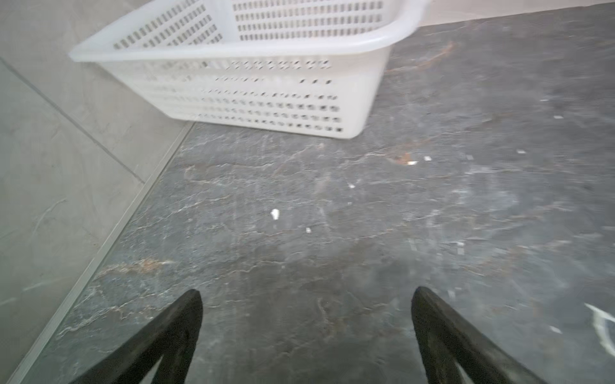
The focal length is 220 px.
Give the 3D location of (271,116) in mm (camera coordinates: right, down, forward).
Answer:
(-37, -67, 223)

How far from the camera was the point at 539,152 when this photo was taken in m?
0.179

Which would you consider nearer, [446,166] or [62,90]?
[446,166]

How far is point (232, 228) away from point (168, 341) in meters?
0.120

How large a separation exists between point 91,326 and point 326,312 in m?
0.179

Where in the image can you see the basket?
[233, 50]

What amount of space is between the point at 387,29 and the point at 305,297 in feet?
0.530

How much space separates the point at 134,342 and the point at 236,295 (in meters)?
0.098

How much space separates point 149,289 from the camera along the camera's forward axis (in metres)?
0.170

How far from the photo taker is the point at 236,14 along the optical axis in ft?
1.227

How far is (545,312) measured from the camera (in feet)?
0.395

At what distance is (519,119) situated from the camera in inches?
8.01

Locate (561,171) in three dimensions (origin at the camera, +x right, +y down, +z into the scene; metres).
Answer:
(0.198, -0.010, 0.167)

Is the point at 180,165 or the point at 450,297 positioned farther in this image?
the point at 180,165

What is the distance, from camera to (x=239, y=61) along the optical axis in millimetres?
164

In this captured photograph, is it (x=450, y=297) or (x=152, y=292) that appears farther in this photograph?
(x=152, y=292)

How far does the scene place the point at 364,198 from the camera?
0.600 ft

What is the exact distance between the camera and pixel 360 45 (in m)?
0.123
